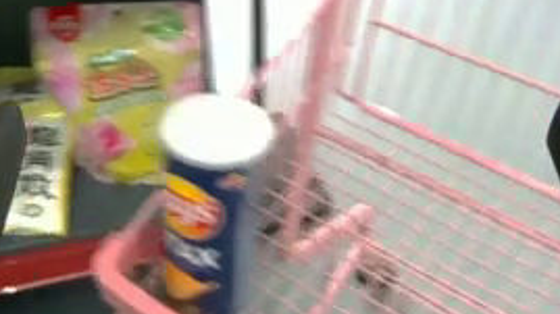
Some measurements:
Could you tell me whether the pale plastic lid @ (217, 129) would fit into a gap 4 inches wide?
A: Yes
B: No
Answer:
A
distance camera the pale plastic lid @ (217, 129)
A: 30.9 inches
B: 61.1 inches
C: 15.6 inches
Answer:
C
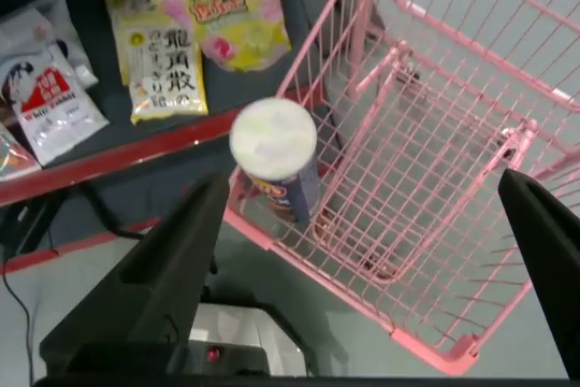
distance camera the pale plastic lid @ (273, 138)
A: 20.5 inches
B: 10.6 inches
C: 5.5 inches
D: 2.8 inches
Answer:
B
